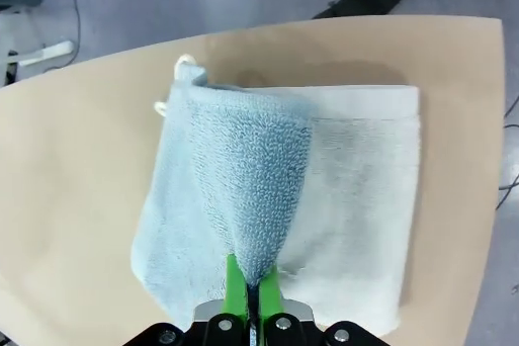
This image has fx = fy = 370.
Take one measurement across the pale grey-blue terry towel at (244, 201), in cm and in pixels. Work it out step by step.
Actual size ≈ 17.7 cm
Edges: (150, 192), (411, 219)
Apparent size = sqrt((411 - 150)^2 + (219 - 192)^2) = 262 px
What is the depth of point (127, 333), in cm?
45.6
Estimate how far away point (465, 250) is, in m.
0.231
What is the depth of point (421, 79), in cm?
21.3
